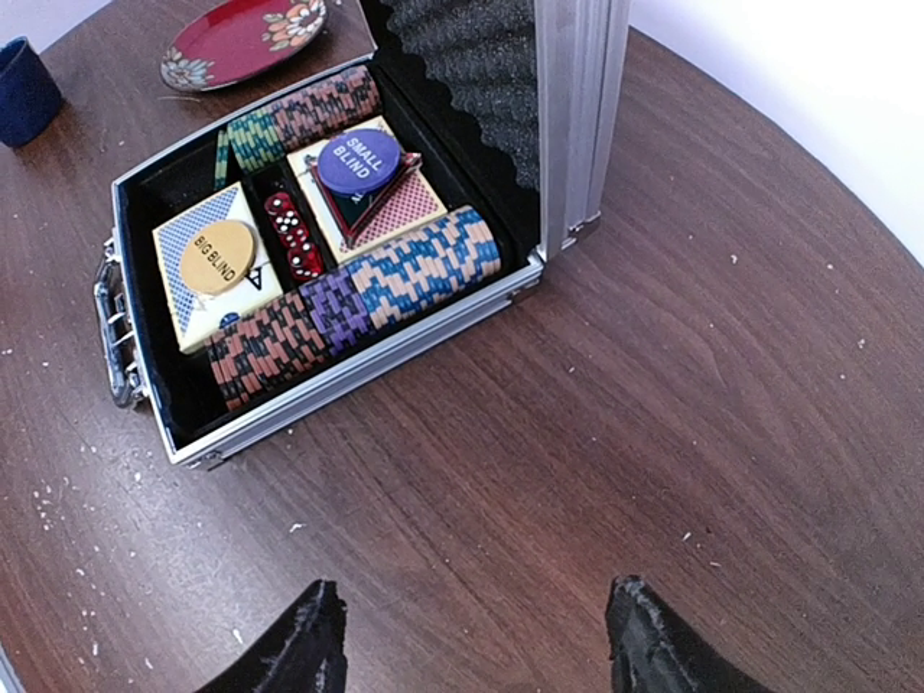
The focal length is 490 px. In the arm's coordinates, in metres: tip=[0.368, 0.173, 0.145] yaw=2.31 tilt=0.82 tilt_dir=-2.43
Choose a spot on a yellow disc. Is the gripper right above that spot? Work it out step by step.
Yellow disc: at (217, 260)
Going straight down, the gripper lands at: (467, 572)
Error right in the picture ≈ -0.135 m
Error up in the picture ≈ 0.150 m
Picture right, in the arm's axes = (cos(yaw), sin(yaw)) = (cos(2.31), sin(2.31)) = (-0.674, 0.739)
Picture up, in the arm's axes = (-sin(yaw), cos(yaw)) = (-0.739, -0.674)
Move = error right × picture right + error up × picture up = -0.135 × (-0.674, 0.739) + 0.150 × (-0.739, -0.674) = (-0.020, -0.201) m
Goal = tip + move = (0.368, 0.173) + (-0.020, -0.201) = (0.348, -0.028) m
Length of the move = √((-0.020)² + (-0.201)²) = 0.202 m
Lined up (within 0.02 m)? 0.202 ≥ 0.02, so no
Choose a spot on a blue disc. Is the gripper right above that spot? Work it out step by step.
Blue disc: at (357, 162)
Going straight down, the gripper lands at: (467, 572)
Error right in the picture ≈ -0.060 m
Error up in the picture ≈ 0.203 m
Picture right, in the arm's axes = (cos(yaw), sin(yaw)) = (cos(2.31), sin(2.31)) = (-0.674, 0.739)
Picture up, in the arm's axes = (-sin(yaw), cos(yaw)) = (-0.739, -0.674)
Move = error right × picture right + error up × picture up = -0.060 × (-0.674, 0.739) + 0.203 × (-0.739, -0.674) = (-0.110, -0.181) m
Goal = tip + move = (0.368, 0.173) + (-0.110, -0.181) = (0.258, -0.008) m
Length of the move = √((-0.110)² + (-0.181)²) = 0.212 m
Lined up (within 0.02 m)? 0.212 ≥ 0.02, so no
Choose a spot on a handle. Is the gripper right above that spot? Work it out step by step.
Handle: at (126, 386)
Going straight down, the gripper lands at: (467, 572)
Error right in the picture ≈ -0.197 m
Error up in the picture ≈ 0.086 m
Picture right, in the arm's axes = (cos(yaw), sin(yaw)) = (cos(2.31), sin(2.31)) = (-0.674, 0.739)
Picture up, in the arm's axes = (-sin(yaw), cos(yaw)) = (-0.739, -0.674)
Move = error right × picture right + error up × picture up = -0.197 × (-0.674, 0.739) + 0.086 × (-0.739, -0.674) = (0.069, -0.204) m
Goal = tip + move = (0.368, 0.173) + (0.069, -0.204) = (0.437, -0.031) m
Length of the move = √(0.069² + (-0.204)²) = 0.215 m
Lined up (within 0.02 m)? 0.215 ≥ 0.02, so no
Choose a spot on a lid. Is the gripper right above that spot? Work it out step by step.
Lid: at (521, 107)
Going straight down, the gripper lands at: (467, 572)
Error right in the picture ≈ 0.022 m
Error up in the picture ≈ 0.177 m
Picture right, in the arm's axes = (cos(yaw), sin(yaw)) = (cos(2.31), sin(2.31)) = (-0.674, 0.739)
Picture up, in the arm's axes = (-sin(yaw), cos(yaw)) = (-0.739, -0.674)
Move = error right × picture right + error up × picture up = 0.022 × (-0.674, 0.739) + 0.177 × (-0.739, -0.674) = (-0.146, -0.103) m
Goal = tip + move = (0.368, 0.173) + (-0.146, -0.103) = (0.222, 0.070) m
Length of the move = √((-0.146)² + (-0.103)²) = 0.179 m
Lined up (within 0.02 m)? 0.179 ≥ 0.02, so no
